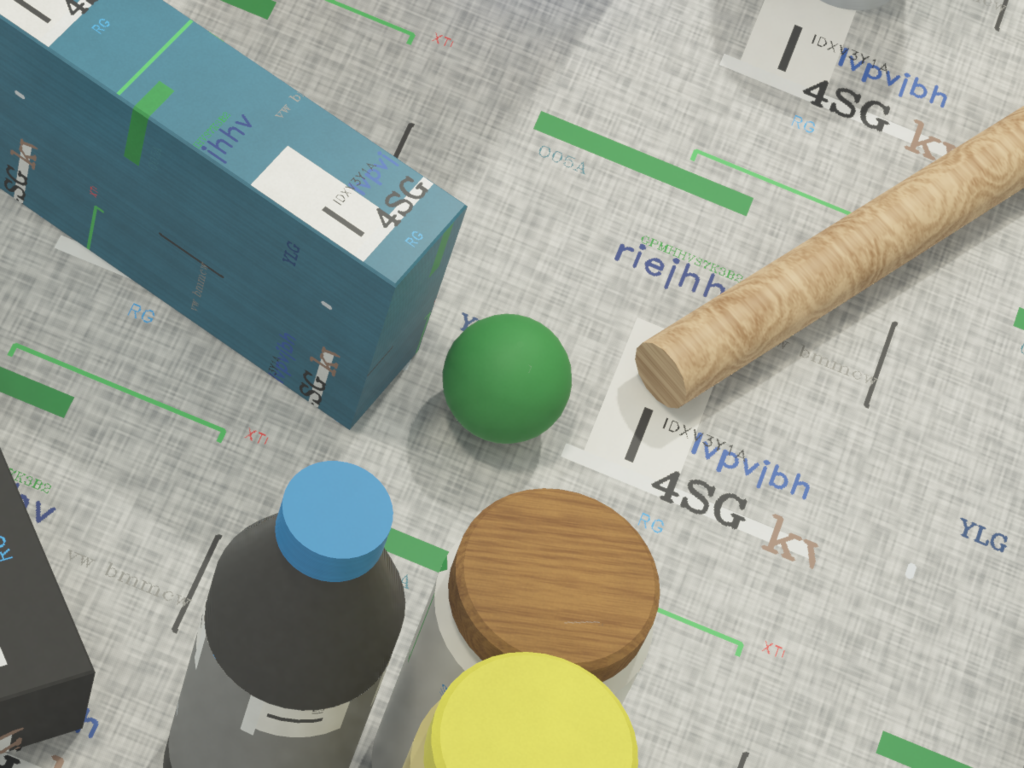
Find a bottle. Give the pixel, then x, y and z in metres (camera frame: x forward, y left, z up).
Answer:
(294, 631), at (0.953, 0.059, -0.067)

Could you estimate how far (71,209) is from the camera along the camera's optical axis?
1.146 meters

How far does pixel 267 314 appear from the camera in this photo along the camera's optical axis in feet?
3.680

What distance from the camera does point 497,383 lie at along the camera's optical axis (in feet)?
3.669

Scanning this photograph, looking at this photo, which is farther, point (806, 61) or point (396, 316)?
point (806, 61)

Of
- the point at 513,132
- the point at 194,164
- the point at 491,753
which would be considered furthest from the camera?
the point at 513,132

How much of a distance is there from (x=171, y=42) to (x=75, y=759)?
0.226 metres

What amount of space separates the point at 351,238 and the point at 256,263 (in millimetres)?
43

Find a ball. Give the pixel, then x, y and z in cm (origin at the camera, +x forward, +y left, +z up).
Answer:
(507, 378), at (111.8, 0.1, 0.2)

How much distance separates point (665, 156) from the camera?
1227 millimetres

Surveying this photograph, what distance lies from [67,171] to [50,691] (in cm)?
18.7

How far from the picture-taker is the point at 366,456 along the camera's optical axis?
3.733 ft

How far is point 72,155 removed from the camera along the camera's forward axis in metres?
1.123

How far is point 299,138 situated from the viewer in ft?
3.580

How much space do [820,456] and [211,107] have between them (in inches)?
9.47

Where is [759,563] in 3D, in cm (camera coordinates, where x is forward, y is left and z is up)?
(114.7, -8.1, -5.9)

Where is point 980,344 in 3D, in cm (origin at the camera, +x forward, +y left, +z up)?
(121.2, -16.2, 1.4)

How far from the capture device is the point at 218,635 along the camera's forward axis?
97.1 centimetres

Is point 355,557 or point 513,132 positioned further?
point 513,132
